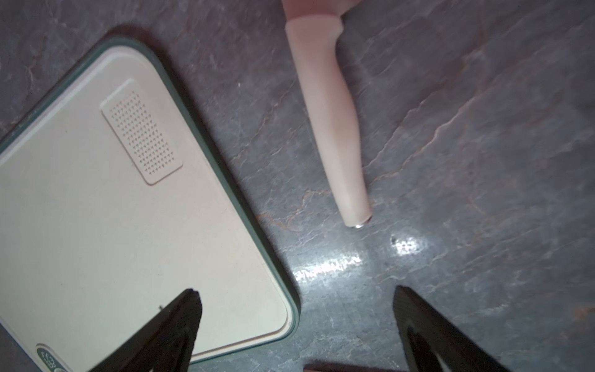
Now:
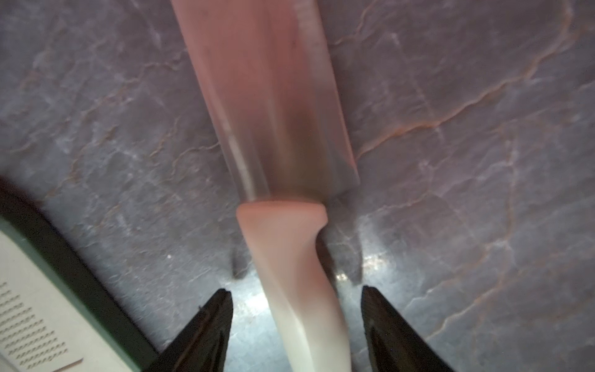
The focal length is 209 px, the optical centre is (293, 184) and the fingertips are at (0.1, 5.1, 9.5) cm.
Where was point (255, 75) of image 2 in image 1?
out of view
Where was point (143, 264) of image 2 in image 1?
[223, 92]
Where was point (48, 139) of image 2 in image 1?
[175, 3]
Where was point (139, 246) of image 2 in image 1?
[221, 78]
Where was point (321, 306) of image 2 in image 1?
[340, 94]
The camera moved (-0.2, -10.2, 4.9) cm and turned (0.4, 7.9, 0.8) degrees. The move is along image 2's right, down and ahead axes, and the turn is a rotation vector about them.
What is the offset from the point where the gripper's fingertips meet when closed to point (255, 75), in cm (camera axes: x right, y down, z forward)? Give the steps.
Same point in image 1: out of view, so can't triangulate
Depth by eye ~ 7.8 cm
Right of the camera ~ -1.4 cm
Down from the camera ~ -3.8 cm
From the fingertips = (right, down, depth) - fingertips = (-1.4, -3.8, 7.8) - (0.1, 5.1, 9.5) = (-1.5, -8.9, -1.7) cm
Would closing now pinch that exact spot? no
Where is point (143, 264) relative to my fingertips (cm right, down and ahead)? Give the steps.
Same point in image 1: (223, 92)
Lens distortion: small, but non-square pixels can throw off triangulation
Depth by eye ~ 10.5 cm
Right of the camera ~ -7.6 cm
Down from the camera ~ 3.8 cm
From the fingertips = (right, down, depth) - fingertips = (-7.6, 3.8, 10.5) - (0.1, 5.1, 9.5) = (-7.7, -1.3, 1.0) cm
Would closing now pinch that exact spot? no
